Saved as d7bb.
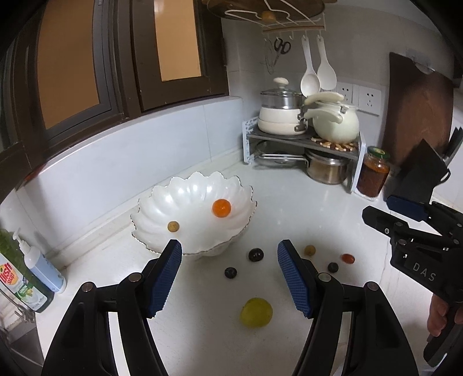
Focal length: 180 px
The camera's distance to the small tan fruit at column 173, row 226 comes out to 38.8 cm.
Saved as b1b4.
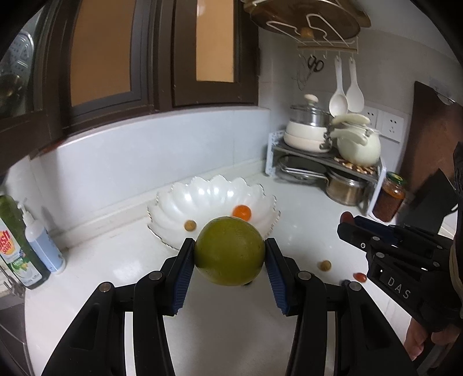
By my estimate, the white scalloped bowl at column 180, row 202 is 44.9 cm from the camera.
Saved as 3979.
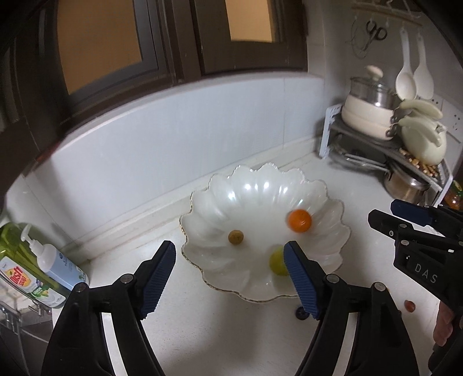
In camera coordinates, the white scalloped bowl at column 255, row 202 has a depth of 38.0 cm.
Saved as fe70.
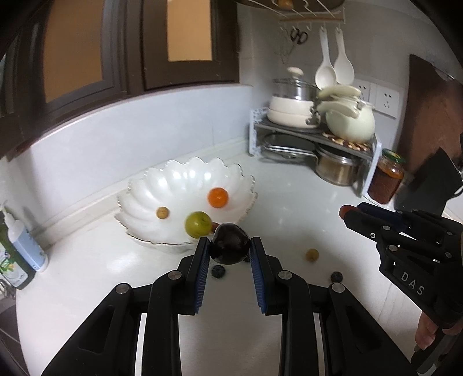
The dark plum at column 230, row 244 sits 11.0 cm from the camera.
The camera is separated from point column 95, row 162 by 32.7 cm.
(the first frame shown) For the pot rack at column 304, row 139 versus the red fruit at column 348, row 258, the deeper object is the pot rack.
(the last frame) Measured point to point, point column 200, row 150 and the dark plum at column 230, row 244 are 46.3 cm apart.
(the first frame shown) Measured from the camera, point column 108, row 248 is 36.9 cm away.
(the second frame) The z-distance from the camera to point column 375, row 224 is 13.3 cm.
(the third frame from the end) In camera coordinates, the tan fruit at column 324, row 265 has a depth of 29.2 cm.
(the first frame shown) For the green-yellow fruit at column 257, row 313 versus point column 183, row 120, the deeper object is point column 183, row 120.
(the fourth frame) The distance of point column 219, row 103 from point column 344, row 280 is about 54.8 cm.
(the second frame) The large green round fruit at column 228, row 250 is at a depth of 9.7 cm.
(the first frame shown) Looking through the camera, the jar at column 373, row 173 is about 39.0 cm away.
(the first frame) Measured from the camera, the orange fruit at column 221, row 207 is 41.4 cm away.
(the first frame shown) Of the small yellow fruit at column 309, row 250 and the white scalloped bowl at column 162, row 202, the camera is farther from the white scalloped bowl.
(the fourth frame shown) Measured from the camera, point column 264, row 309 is 6.3 cm away.
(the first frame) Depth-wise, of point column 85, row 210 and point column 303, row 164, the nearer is point column 85, row 210.
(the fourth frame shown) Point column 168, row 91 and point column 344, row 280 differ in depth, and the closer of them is point column 344, row 280.
